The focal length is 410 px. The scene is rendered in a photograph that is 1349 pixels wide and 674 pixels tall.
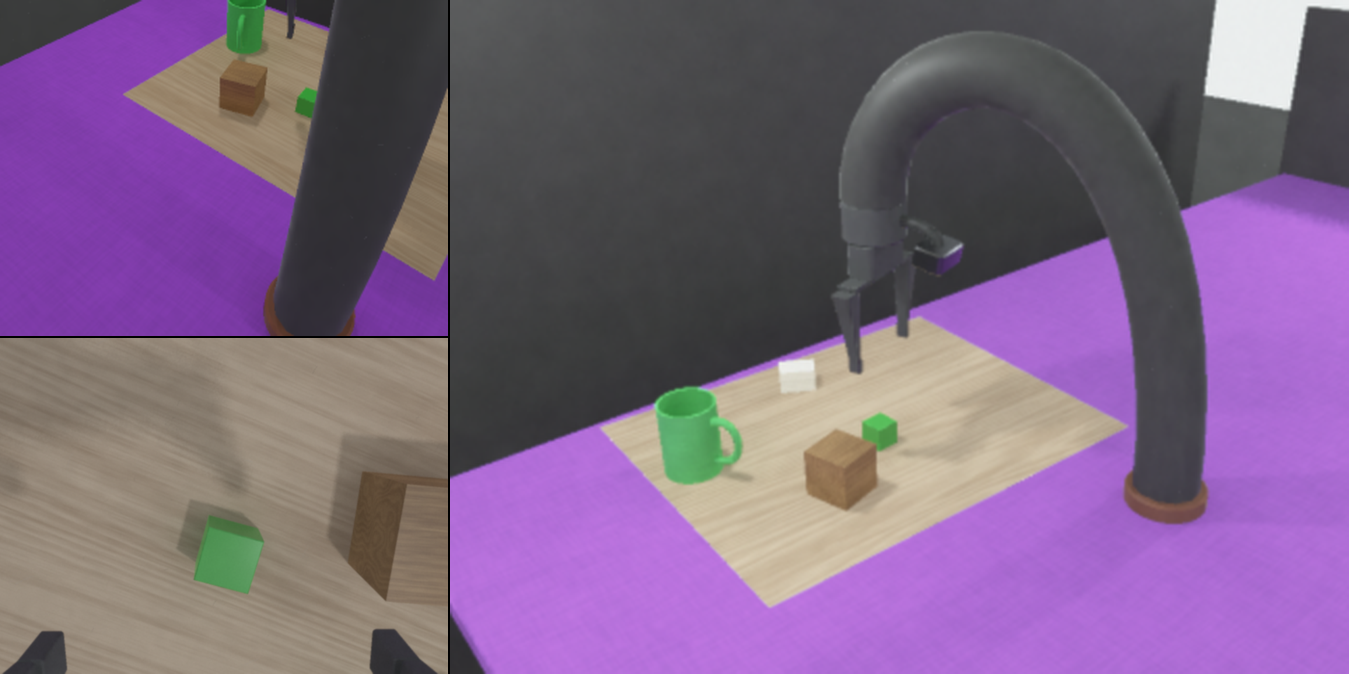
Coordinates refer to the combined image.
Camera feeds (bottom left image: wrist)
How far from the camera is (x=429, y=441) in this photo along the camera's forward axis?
0.24 meters

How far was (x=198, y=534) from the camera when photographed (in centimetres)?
25.0

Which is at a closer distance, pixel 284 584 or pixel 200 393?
pixel 200 393

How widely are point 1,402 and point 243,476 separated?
14.5 centimetres

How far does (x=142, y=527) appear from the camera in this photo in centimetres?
24.9

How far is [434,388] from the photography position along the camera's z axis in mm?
239

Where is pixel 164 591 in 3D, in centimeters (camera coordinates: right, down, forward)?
(-3.7, 5.3, 25.7)

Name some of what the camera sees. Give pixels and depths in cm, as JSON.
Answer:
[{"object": "cube", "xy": [228, 554], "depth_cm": 22.1}]

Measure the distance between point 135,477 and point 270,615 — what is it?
120 millimetres

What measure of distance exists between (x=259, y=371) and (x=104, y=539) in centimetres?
13.4

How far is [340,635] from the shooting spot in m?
0.27

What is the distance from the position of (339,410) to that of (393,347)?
4.5cm

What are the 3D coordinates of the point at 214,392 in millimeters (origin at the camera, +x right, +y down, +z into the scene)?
(-5, -64, 235)

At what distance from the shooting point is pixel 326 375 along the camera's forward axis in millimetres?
235

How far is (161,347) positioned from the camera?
23.0 cm

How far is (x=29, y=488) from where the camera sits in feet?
0.79
